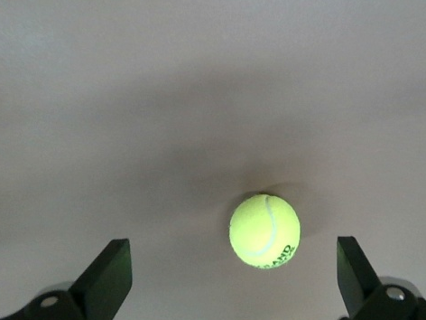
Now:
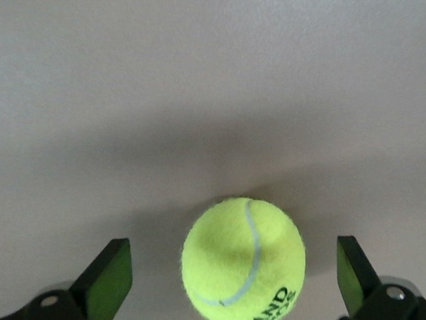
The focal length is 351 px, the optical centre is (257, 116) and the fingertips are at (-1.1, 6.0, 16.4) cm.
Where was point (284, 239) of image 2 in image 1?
[290, 229]
